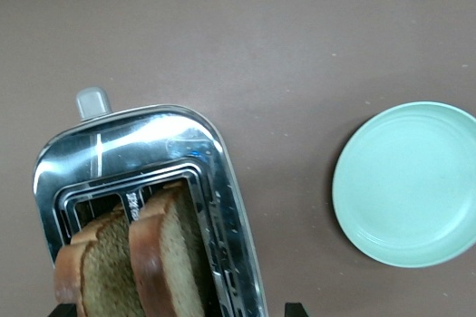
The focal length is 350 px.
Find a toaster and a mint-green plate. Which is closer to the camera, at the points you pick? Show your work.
Toaster: pixel (109, 162), depth: about 25.5 cm
Mint-green plate: pixel (412, 183), depth: about 43.1 cm
Depths: 25.5 < 43.1
Closer to the camera: toaster
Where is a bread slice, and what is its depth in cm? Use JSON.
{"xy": [170, 264], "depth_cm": 23.1}
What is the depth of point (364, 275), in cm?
45.5
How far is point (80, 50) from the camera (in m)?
0.42
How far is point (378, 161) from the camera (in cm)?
42.7
